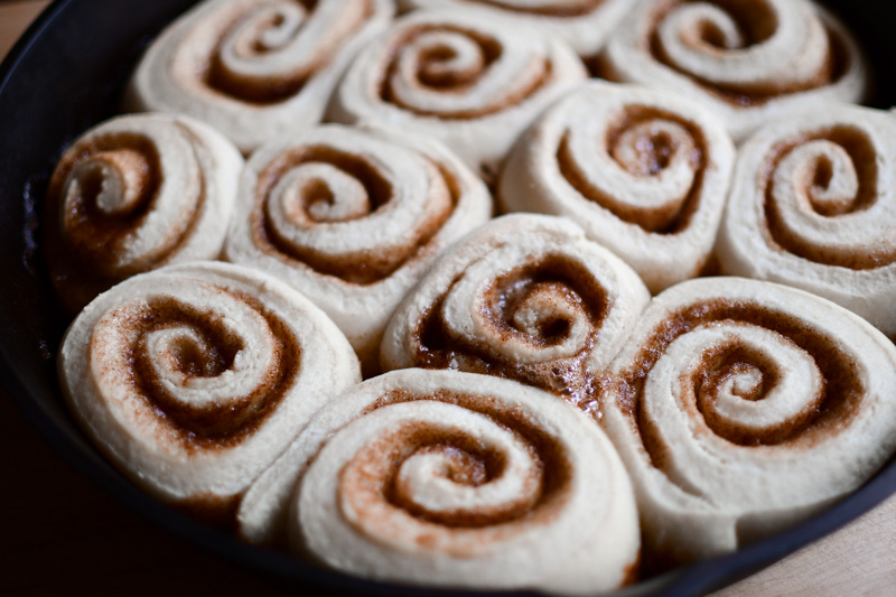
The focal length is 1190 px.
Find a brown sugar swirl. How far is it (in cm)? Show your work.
Pixel: (460, 486)
Endpoints: (276, 466), (635, 513)
Apparent span = sqrt((635 - 276)^2 + (513 - 466)^2) = 362 px
Real span ≈ 8.0 cm
Distance from the camera = focal length * real span / apparent span = 1190 * 8.0 / 362 = 26.3 cm
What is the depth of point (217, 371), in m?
0.297
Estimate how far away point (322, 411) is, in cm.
28.5
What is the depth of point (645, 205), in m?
0.323
